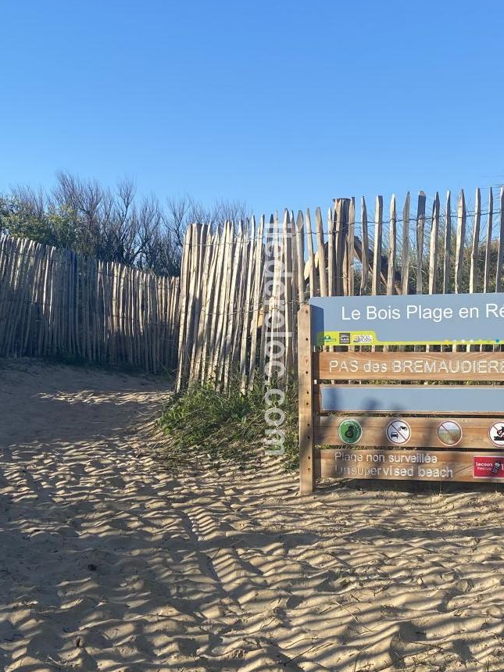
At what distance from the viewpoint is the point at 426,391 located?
201 inches

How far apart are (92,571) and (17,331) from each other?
8.25 m

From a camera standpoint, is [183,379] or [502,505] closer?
[502,505]

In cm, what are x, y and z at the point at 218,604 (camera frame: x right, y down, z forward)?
(-17, 137, 366)

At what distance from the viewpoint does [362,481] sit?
17.8ft

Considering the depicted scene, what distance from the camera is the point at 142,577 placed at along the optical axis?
13.1 feet

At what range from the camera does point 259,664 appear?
9.90 ft

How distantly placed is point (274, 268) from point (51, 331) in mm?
6172

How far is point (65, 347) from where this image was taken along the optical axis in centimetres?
1234

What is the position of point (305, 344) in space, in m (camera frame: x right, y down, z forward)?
(0.41, 0.07, 5.35)

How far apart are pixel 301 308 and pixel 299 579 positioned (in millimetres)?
2207

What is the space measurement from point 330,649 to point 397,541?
1292mm

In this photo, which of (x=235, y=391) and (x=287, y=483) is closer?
(x=287, y=483)

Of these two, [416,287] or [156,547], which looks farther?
[416,287]

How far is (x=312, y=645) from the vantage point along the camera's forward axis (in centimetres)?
314

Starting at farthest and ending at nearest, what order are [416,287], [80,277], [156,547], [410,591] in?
[80,277]
[416,287]
[156,547]
[410,591]

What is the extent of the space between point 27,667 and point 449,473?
10.1 ft

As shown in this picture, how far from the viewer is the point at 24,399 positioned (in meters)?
9.24

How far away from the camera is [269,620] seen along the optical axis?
3.43 m

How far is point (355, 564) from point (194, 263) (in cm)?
480

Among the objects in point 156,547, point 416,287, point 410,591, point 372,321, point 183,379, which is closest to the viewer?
point 410,591

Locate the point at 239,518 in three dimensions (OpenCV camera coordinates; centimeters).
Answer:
(-8, 125, 490)

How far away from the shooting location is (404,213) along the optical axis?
20.7 feet
